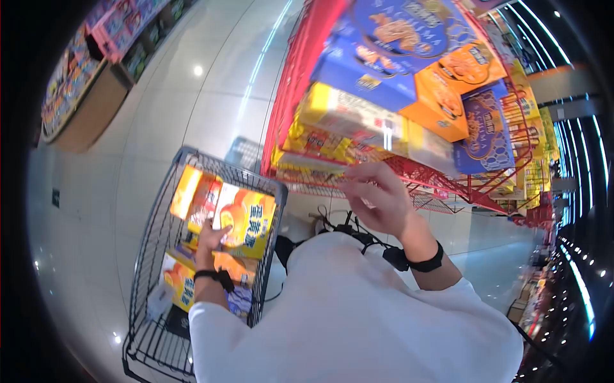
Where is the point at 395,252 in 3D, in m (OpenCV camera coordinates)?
(0.137, 0.108, 0.356)

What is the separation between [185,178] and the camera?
55.0cm

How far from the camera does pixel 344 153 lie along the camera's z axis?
913 mm

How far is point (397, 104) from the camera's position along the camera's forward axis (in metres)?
0.359

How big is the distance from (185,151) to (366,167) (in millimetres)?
547

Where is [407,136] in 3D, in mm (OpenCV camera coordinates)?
(189, -140, 408)

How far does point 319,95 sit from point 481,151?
444 millimetres

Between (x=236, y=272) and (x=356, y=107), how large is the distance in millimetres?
748

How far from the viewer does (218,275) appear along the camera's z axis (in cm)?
46.4

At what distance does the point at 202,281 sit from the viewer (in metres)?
0.394

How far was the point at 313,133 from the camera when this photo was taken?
0.747 m

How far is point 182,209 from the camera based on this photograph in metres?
0.552

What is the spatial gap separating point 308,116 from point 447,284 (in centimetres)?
43.4

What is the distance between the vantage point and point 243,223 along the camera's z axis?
627 mm

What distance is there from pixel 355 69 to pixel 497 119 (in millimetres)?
418

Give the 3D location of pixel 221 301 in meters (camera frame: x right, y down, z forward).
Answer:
(-0.240, 0.241, 0.362)

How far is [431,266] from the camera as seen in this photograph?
306mm
